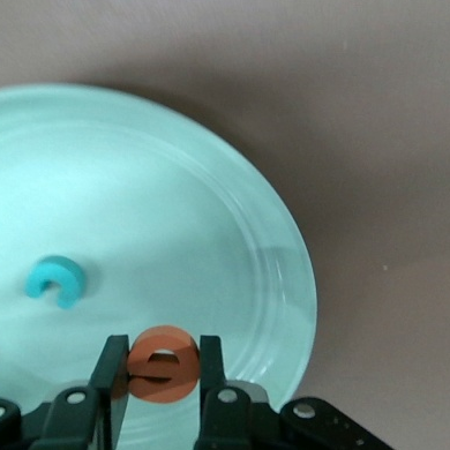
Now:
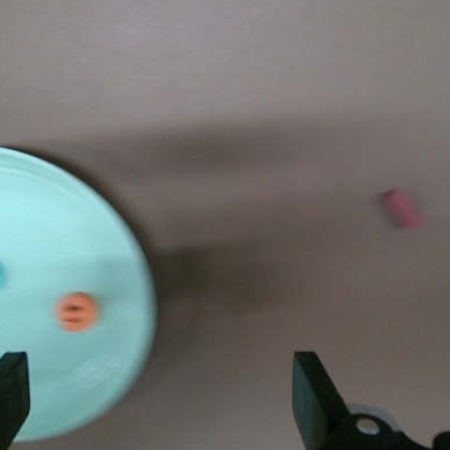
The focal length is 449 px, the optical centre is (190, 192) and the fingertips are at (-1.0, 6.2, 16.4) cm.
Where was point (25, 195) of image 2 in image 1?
[94, 158]
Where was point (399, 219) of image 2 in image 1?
out of view
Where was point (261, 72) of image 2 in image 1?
out of view
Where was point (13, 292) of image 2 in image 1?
[103, 298]
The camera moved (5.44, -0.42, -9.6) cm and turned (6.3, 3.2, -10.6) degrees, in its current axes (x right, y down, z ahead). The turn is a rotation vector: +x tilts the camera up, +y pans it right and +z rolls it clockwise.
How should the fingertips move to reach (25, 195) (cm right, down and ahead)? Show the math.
In image 1: (94, 158)
Lens distortion: small
With the camera's turn undone = (94, 158) rotated by (-6.3, -3.2, 10.6) degrees = (71, 187)
Parallax in x = 71 - 25 = 46 px
Pixels from centre = 71 - 190 = -119 px
Depth = (focal length * move right - pixels from centre * move ahead) / parallax = (449 * 5.44 - (-119) * (-9.6)) / 46 = (2442.56 - 1142.4) / 46 = 1300.16 / 46 = 28.3 cm
Right of the camera = (x - centre x) * depth / focal length = (25 - 190) * 28.3 / 449 = -10.4 cm
Down from the camera = (y - centre y) * depth / focal length = (195 - 192) * 28.3 / 449 = 0.2 cm
From the fingertips = (right, down, depth) - fingertips = (-10.4, 0.2, 28.3) - (-1.0, 6.2, 16.4) = (-9.4, -6.0, 11.9) cm
Between the fingers? no
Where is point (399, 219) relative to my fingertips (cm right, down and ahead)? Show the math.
In image 1: out of view, so can't triangulate
Depth by eye ≈ 28.7 cm
Right of the camera ≈ 13.5 cm
Down from the camera ≈ 1.8 cm
From the fingertips = (right, down, depth) - fingertips = (13.5, 1.8, 28.7) - (-1.0, 6.2, 16.4) = (14.5, -4.4, 12.3) cm
Between the fingers? no
